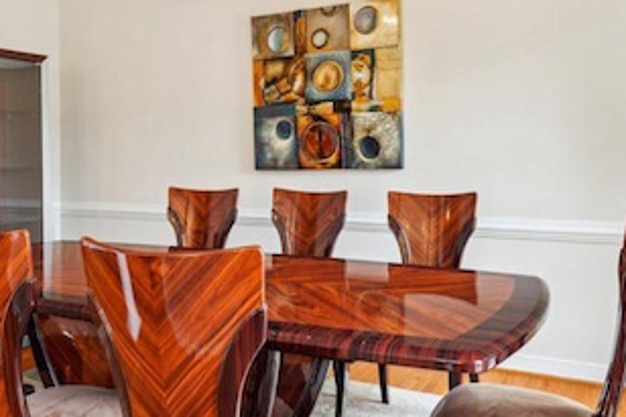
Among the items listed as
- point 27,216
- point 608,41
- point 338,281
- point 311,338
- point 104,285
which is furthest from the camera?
point 27,216

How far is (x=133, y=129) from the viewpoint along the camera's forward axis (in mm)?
4613

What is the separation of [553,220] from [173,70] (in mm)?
2631

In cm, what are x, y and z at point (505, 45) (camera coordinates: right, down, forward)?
(102, -87, 341)

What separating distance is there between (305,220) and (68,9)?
2.98 m

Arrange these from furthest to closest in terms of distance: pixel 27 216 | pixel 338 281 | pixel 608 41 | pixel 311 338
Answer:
1. pixel 27 216
2. pixel 608 41
3. pixel 338 281
4. pixel 311 338

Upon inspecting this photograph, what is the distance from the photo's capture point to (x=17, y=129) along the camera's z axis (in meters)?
4.40

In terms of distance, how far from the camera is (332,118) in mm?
3834

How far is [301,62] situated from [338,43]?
26 centimetres

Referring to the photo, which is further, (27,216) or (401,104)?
(27,216)

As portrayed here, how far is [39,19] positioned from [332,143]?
8.30ft

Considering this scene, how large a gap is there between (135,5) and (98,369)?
295 cm

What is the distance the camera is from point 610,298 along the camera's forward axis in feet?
11.0

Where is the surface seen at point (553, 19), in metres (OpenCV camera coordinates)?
(1.23, -0.97, 3.30)

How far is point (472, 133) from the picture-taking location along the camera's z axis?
3.53 meters

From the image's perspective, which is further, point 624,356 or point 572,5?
point 572,5

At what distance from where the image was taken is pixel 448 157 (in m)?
3.59

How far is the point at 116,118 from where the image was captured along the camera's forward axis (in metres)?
4.68

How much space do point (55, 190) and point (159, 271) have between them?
404 cm

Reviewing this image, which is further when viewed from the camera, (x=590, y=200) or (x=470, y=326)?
(x=590, y=200)

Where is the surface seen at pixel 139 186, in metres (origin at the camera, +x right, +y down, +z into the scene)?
(-1.25, -0.17, 4.63)

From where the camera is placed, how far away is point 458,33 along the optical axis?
11.5ft

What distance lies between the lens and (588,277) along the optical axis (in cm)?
338
